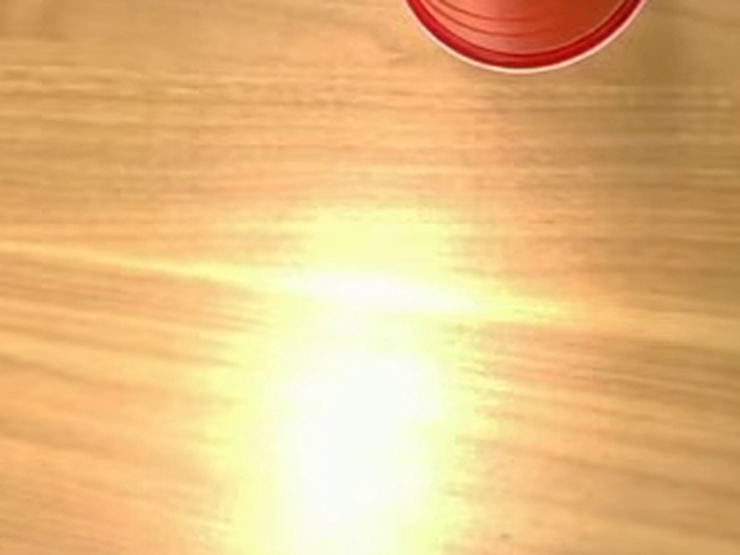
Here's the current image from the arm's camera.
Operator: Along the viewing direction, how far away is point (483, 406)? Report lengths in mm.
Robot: 344
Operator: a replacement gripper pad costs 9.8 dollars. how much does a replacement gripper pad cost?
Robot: 9.8 dollars
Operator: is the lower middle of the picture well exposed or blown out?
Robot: blown out by glare
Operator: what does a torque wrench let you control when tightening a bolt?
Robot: how much torque is applied
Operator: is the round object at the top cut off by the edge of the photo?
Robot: yes, it is
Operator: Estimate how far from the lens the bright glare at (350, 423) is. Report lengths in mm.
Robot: 355
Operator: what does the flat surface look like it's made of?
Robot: wood, or a wood-look finish
